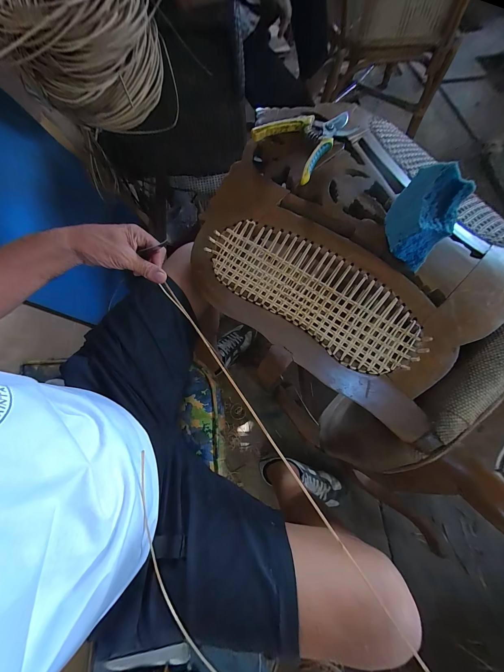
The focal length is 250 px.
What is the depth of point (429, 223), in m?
0.319
